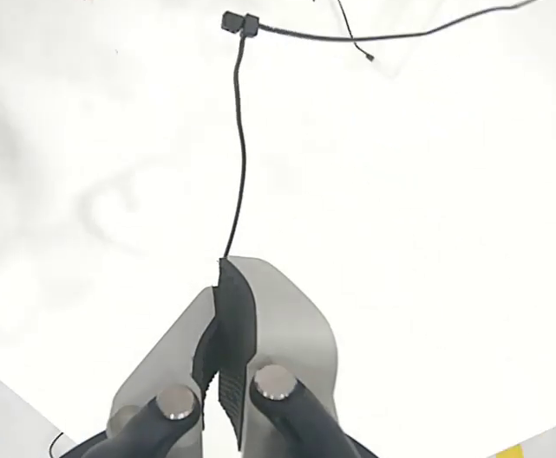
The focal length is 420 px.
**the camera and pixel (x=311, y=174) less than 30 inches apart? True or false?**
true

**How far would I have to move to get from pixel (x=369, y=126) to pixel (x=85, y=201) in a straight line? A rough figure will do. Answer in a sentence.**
Measured point to point, pixel (x=369, y=126) and pixel (x=85, y=201) are 8 inches apart.

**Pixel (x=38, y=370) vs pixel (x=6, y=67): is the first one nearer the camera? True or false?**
false

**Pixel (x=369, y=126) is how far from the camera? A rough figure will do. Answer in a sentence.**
From where the picture was taken, pixel (x=369, y=126) is about 12 inches away.

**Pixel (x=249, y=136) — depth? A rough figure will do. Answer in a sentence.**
From the lens, pixel (x=249, y=136) is about 11 inches away.

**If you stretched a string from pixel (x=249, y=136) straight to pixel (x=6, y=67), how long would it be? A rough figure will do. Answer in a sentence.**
As the crow flies, pixel (x=249, y=136) to pixel (x=6, y=67) is 6 inches.

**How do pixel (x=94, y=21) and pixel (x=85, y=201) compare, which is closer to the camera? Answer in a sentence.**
Weighing pixel (x=94, y=21) against pixel (x=85, y=201) for camera distance, the nearer is pixel (x=94, y=21).

